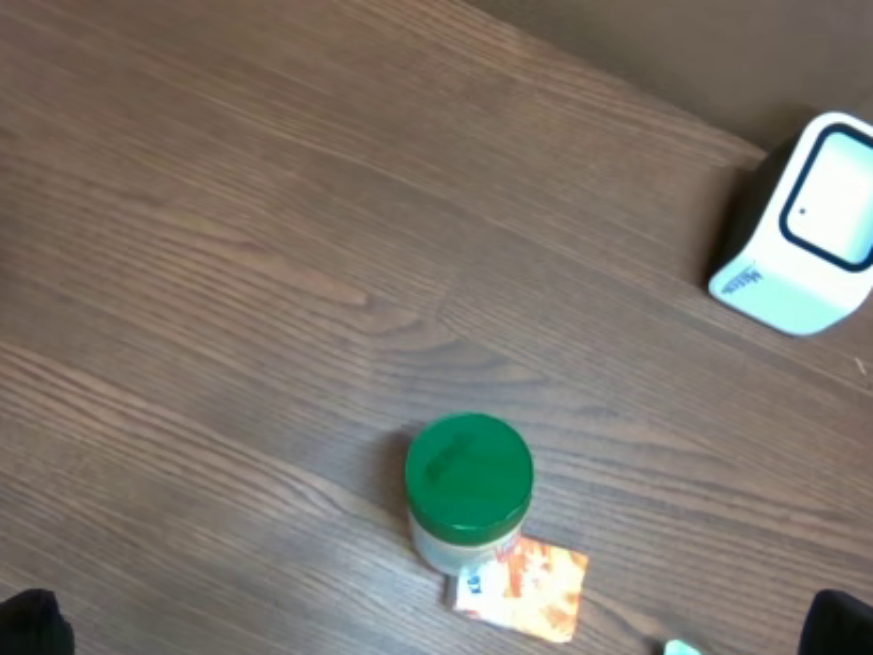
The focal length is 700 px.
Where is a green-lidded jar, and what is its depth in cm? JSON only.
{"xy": [470, 459], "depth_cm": 35.5}
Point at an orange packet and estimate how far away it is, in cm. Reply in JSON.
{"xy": [517, 594], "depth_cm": 40.4}
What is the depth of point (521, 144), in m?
0.508
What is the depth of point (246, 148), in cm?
47.1
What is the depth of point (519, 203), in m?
0.496
